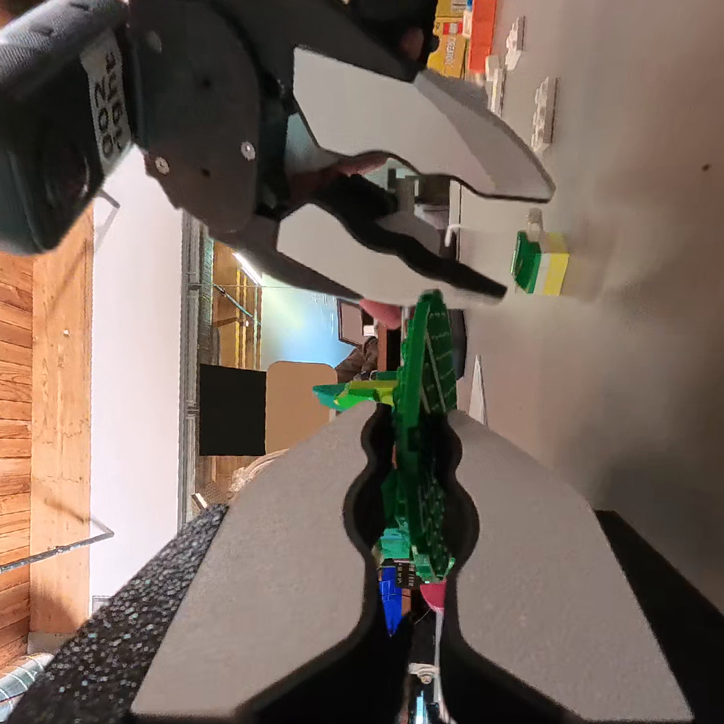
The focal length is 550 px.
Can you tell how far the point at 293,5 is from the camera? Approx. 19.0 centimeters.
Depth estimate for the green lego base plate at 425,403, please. Approx. 13.1 centimeters.
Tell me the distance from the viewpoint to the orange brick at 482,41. Approx. 44.1 centimeters.
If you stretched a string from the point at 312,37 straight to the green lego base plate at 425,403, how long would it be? Approx. 12.7 centimeters.
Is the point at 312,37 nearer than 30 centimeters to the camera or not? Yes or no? Yes.
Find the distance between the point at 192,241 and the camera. Approx. 448.0 centimeters.
